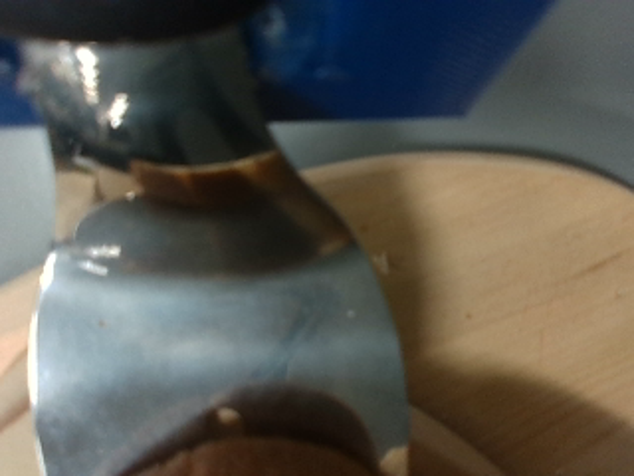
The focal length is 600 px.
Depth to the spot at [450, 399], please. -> around 11.0 centimetres
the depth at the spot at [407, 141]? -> around 11.8 centimetres
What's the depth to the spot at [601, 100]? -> around 11.8 centimetres
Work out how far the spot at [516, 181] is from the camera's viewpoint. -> around 10.3 centimetres
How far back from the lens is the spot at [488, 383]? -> around 10.9 centimetres
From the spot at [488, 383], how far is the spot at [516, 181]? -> around 3.6 centimetres
